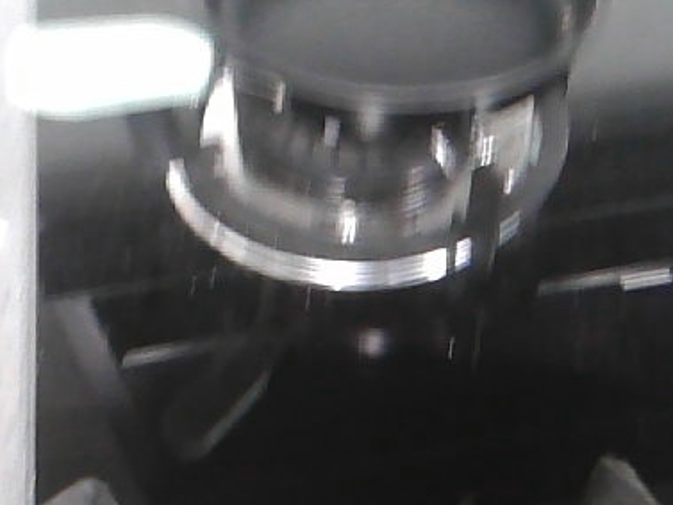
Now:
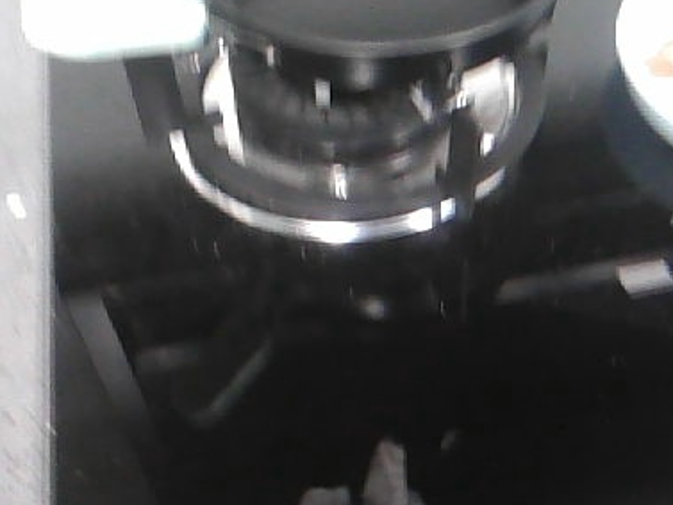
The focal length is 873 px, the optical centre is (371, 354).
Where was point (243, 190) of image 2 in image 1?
[244, 223]
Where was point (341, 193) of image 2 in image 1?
[351, 231]
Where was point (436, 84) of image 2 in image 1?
[455, 129]
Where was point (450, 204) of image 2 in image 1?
[467, 245]
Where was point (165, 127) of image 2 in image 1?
[161, 153]
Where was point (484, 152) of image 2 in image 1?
[505, 196]
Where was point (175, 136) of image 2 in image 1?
[174, 165]
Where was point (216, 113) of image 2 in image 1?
[217, 145]
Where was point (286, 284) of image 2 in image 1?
[290, 330]
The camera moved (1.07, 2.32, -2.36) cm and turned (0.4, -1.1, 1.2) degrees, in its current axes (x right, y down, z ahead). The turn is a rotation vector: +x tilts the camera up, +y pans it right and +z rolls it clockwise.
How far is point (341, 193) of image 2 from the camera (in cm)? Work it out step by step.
In image 1: (351, 231)
Lens distortion: small
Corrected for the turn = (351, 231) rotated by (-0.4, 1.1, -1.2) degrees = (365, 238)
Disparity in y = 238 - 193 = 45 px
Pixels from centre = 238 - 354 = -116 px
Depth = (focal length * move down - pixels from centre * move ahead) / disparity = (873 * 2.32 - (-116) * (-2.36)) / 45 = (2025.36 - 273.76) / 45 = 1751.6 / 45 = 38.9 cm
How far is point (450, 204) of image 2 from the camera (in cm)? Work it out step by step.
In image 1: (467, 245)
Lens distortion: small
Corrected for the turn = (467, 245) rotated by (-0.4, 1.1, -1.2) degrees = (482, 249)
Disparity in y = 249 - 204 = 45 px
Pixels from centre = 249 - 354 = -105 px
Depth = (focal length * move down - pixels from centre * move ahead) / disparity = (873 * 2.32 - (-105) * (-2.36)) / 45 = (2025.36 - 247.8) / 45 = 1777.56 / 45 = 39.5 cm
